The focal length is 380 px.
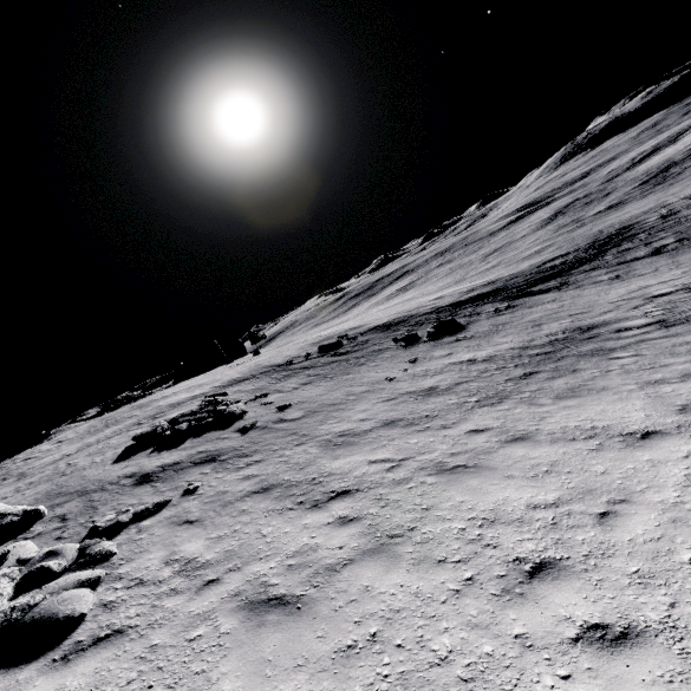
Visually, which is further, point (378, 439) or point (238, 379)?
point (238, 379)

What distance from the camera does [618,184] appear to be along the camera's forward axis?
183 feet

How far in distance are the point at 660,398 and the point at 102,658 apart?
445 inches

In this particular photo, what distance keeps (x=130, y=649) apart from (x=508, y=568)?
5.10 metres

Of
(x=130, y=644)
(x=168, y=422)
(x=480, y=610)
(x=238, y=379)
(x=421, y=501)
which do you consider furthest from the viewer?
(x=238, y=379)

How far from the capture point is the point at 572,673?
3.29 meters

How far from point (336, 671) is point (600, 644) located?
8.48 ft

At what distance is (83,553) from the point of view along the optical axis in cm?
796

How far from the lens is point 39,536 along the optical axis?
9612 mm

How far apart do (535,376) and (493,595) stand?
9.46m

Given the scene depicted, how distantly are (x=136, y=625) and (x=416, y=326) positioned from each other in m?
24.4

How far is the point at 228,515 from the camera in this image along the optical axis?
8.21m

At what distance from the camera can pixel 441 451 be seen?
8636 mm

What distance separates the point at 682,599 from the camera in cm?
370

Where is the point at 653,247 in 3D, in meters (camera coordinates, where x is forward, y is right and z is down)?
(25.00, 20.17, -6.37)

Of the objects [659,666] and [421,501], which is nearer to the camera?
[659,666]

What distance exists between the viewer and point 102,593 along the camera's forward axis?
6493mm

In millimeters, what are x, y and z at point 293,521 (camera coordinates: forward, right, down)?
(7260, -1006, 3420)

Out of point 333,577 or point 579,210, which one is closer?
point 333,577

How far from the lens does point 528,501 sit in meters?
6.00

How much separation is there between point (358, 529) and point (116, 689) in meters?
3.69

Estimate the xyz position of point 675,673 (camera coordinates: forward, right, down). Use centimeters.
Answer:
(307, 270, 269)

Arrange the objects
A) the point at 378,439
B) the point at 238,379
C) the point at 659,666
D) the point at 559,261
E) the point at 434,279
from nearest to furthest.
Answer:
the point at 659,666, the point at 378,439, the point at 238,379, the point at 559,261, the point at 434,279
